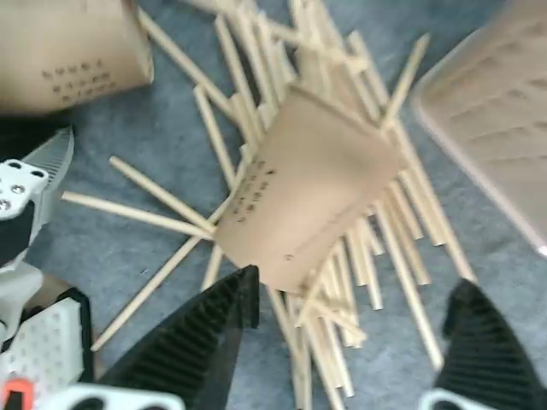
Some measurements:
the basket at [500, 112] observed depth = 0.160 meters.
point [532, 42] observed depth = 0.113 meters.
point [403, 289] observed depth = 0.243 meters.
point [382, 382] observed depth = 0.246 meters.
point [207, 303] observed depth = 0.105 meters.
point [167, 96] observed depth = 0.246 meters.
